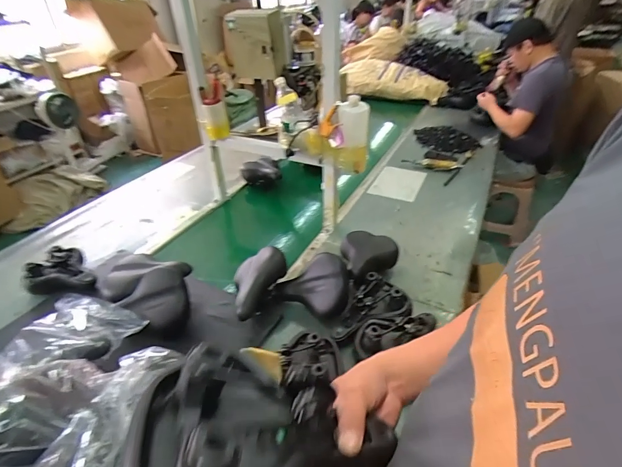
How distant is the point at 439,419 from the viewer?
10.88 inches

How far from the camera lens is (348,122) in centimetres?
106.1

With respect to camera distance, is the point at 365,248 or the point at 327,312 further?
the point at 365,248

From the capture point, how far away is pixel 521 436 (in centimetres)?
18.6

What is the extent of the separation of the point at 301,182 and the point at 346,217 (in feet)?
1.405

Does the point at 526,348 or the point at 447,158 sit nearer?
the point at 526,348

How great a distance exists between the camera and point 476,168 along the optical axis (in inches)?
65.32

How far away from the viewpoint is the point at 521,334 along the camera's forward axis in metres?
0.219

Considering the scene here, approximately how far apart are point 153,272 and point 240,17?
128.0 cm

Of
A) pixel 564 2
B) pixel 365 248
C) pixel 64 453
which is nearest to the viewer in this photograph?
pixel 64 453

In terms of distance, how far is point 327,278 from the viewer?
958 millimetres

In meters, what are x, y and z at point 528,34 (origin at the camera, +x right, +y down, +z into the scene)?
(1.067, -0.975, 1.747)

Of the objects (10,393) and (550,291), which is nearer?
(550,291)

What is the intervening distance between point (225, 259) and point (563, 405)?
157.8cm

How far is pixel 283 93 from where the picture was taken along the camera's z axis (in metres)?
1.149

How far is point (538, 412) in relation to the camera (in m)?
0.182

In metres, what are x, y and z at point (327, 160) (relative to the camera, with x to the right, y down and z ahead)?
(0.054, -0.241, 1.177)

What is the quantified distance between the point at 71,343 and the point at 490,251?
2.070m

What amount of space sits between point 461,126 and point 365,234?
5.269 feet

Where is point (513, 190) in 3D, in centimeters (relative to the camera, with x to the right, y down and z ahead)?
(115.5, -24.5, 202.7)

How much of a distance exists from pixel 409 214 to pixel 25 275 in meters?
1.299

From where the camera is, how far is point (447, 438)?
10.04 inches

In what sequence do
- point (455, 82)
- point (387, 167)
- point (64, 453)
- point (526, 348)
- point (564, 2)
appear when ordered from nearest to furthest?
point (526, 348)
point (64, 453)
point (387, 167)
point (564, 2)
point (455, 82)
